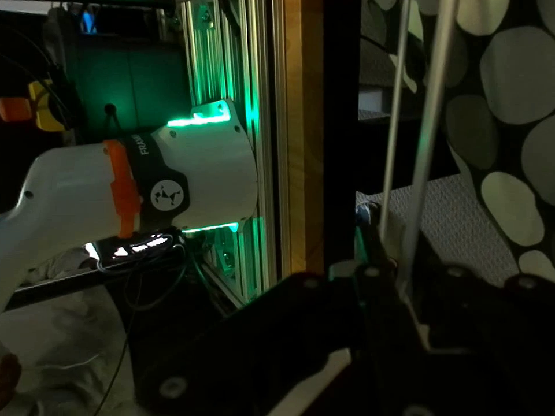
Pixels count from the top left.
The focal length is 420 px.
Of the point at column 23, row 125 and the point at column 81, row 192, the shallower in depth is the point at column 81, row 192.
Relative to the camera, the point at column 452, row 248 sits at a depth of 131.6 centimetres.
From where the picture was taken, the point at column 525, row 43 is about 23.5 centimetres away.
